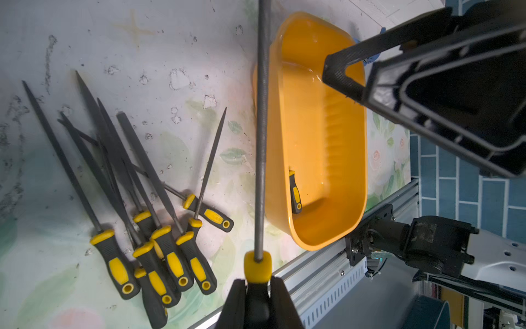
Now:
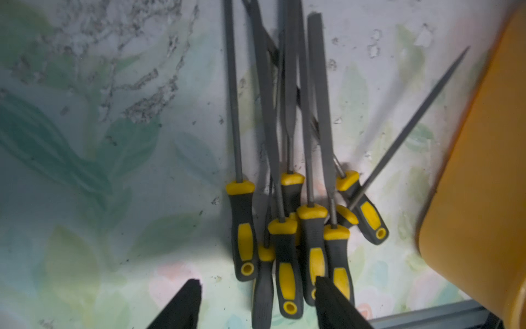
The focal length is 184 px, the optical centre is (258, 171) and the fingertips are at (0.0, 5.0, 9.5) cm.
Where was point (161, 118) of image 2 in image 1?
[15, 214]
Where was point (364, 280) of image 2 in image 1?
[240, 256]
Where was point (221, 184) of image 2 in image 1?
[88, 239]
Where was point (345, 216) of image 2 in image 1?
[191, 224]
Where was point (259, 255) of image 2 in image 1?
[134, 275]
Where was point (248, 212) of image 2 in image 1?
[115, 250]
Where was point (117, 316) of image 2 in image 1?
out of view
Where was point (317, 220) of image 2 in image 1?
[165, 236]
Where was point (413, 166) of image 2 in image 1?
[240, 173]
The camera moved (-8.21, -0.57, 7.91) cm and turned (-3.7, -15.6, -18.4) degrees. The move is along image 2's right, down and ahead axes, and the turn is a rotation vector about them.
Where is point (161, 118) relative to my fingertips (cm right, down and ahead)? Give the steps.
Match in image 1: (15, 214)
Lens distortion: small
Without the rotation = (15, 214) rotated by (3.7, 15.6, 18.4) degrees = (119, 140)
Disparity in x = 119 - 161 = -42 px
Pixels from centre = 119 - 258 = -139 px
Depth = (focal length * move right - pixels from centre * move ahead) / disparity = (184 * (-8.21) - (-139) * 7.91) / (-42) = (-1510.64 - (-1099.49)) / (-42) = -411.15 / (-42) = 9.8 cm
Right of the camera ≈ -5.1 cm
Down from the camera ≈ -2.6 cm
From the fingertips = (right, down, depth) - fingertips = (-5.1, -2.6, 9.8) - (0.0, 5.0, 9.5) = (-5.1, -7.6, 0.3) cm
Would the fingertips close on that exact spot? no
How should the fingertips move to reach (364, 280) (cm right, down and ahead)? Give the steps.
Match in image 1: (240, 256)
Lens distortion: small
Without the rotation = (240, 256) rotated by (3.7, 15.6, 18.4) degrees = (266, 240)
Disparity in x = 266 - 364 = -98 px
Pixels from centre = 266 - 258 = 8 px
Depth = (focal length * move right - pixels from centre * move ahead) / disparity = (184 * (-8.21) - 8 * 7.91) / (-98) = (-1510.64 - 63.28) / (-98) = -1573.92 / (-98) = 16.1 cm
Right of the camera ≈ 9.3 cm
Down from the camera ≈ 8.9 cm
From the fingertips = (right, down, depth) - fingertips = (9.3, 8.9, 16.1) - (0.0, 5.0, 9.5) = (9.3, 3.9, 6.6) cm
Would the fingertips close on that exact spot? no
